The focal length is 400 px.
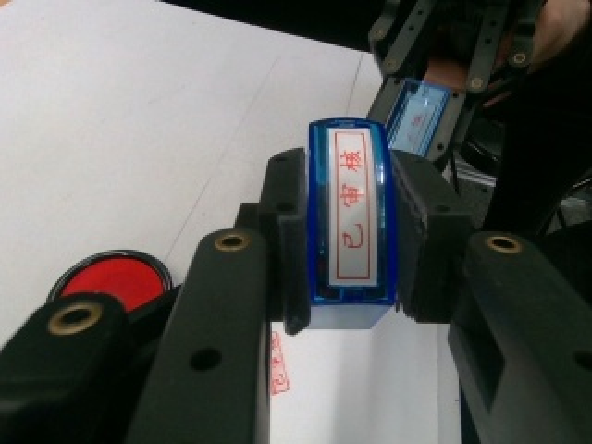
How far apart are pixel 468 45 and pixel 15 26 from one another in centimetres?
45.1

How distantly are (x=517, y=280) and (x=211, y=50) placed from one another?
450 millimetres

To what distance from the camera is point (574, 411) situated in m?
0.044

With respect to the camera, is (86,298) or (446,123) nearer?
(86,298)

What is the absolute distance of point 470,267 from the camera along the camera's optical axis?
0.247 feet

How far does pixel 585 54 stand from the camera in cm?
24.3

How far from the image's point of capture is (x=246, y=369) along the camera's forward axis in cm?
5.2

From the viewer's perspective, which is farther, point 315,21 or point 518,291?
point 315,21

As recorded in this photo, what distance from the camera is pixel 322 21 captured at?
0.536 m

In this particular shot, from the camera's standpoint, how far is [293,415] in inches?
8.54

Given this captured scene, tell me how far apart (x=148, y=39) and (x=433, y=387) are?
1.432 feet

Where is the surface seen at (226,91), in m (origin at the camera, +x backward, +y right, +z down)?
(-0.403, -0.068, -0.130)

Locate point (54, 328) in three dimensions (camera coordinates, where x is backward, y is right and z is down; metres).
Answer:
(-0.061, -0.036, 0.016)

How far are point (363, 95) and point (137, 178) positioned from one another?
250 mm

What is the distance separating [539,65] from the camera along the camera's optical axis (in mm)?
247

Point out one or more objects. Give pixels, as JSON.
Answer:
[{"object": "blue stamp", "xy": [352, 222]}]

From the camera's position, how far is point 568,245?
31.8 centimetres

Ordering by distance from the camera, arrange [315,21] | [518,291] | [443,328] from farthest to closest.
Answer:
[315,21] > [443,328] > [518,291]
